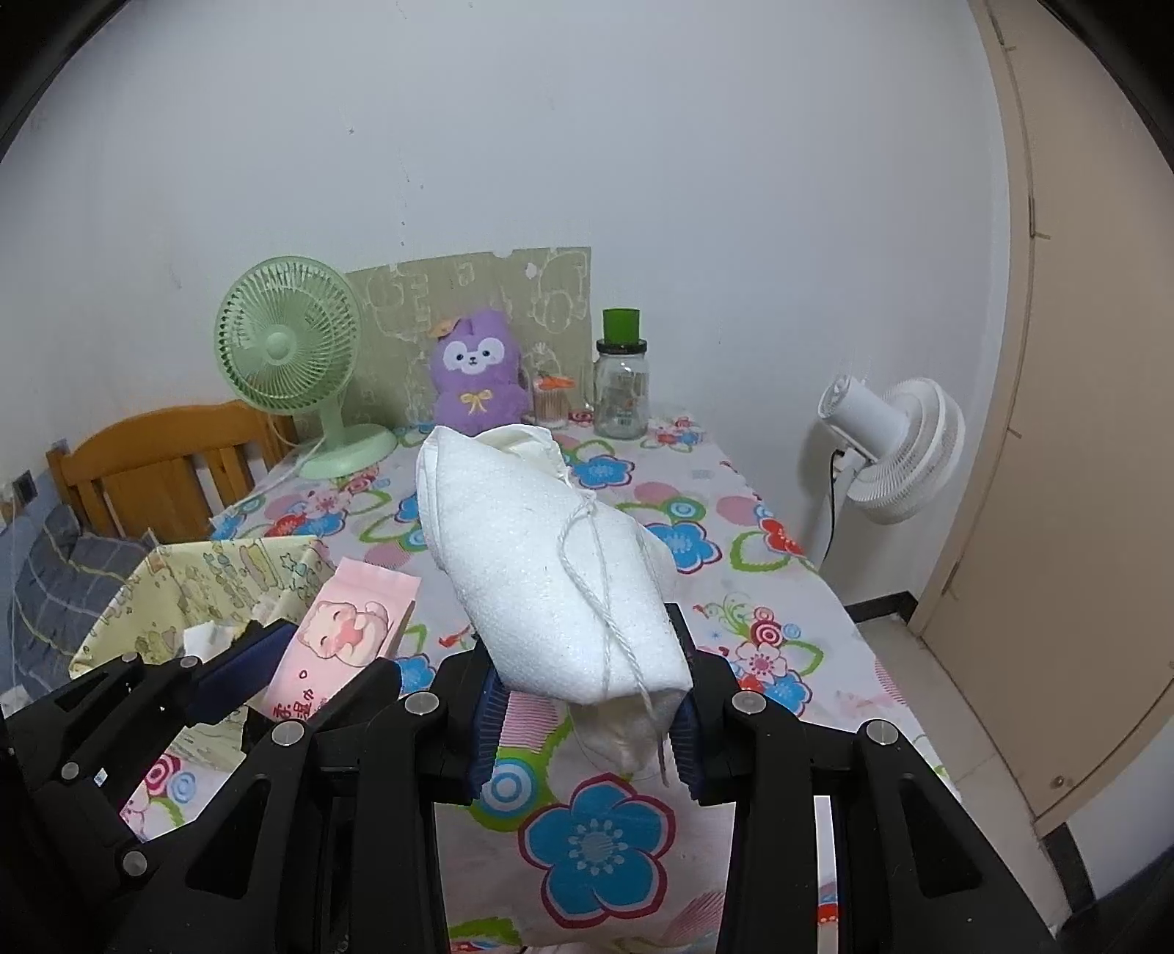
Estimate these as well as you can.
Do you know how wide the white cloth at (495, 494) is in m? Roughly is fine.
Something like 0.04 m.
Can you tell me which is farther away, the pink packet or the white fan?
It would be the white fan.
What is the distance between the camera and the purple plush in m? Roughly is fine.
0.61 m.
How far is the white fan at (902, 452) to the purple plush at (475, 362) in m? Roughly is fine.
Best guess: 0.71 m.
